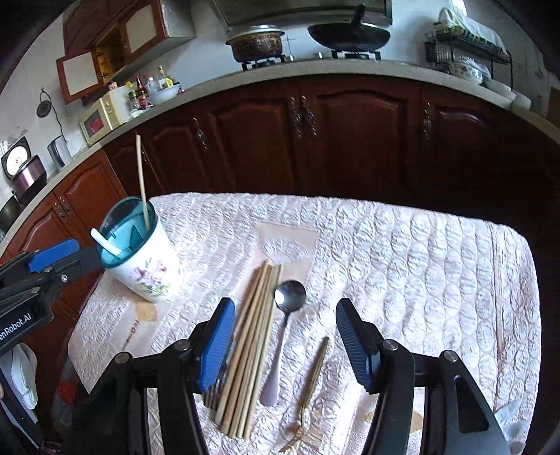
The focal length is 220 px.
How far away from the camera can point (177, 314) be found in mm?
291

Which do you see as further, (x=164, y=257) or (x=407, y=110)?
(x=407, y=110)

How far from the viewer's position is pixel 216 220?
380mm

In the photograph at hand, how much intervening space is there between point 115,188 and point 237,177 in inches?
35.27

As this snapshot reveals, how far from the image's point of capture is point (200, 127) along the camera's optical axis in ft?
2.405

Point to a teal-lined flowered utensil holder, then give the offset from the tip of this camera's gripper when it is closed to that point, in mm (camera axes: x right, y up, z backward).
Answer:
(139,259), offset (-191, 23, -114)

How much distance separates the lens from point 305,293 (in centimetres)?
27.7

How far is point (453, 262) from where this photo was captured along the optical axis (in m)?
0.234

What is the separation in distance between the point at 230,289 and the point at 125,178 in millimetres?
1258

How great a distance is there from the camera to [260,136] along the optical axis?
2.371 feet

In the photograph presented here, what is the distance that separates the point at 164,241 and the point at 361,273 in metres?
0.287

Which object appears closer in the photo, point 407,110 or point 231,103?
point 407,110

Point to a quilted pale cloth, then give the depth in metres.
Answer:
(402, 259), 0.266 metres

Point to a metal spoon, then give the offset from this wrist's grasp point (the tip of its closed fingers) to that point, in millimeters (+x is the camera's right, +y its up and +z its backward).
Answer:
[285,321], offset (3, -55, -132)

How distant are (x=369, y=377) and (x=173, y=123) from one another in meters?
1.022

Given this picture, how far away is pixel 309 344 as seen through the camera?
0.234 metres

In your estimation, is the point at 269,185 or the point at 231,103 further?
the point at 269,185

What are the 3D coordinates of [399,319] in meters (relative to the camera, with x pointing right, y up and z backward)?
(0.145, -0.087, -0.229)

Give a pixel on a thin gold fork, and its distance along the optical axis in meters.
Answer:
(313,378), 0.205 meters

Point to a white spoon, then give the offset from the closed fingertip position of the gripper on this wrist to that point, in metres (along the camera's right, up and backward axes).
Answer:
[104, 241], offset (-0.282, 0.049, -0.127)

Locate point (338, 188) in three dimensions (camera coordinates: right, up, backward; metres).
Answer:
(0.219, 0.240, -0.805)

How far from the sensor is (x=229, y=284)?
31.1 centimetres
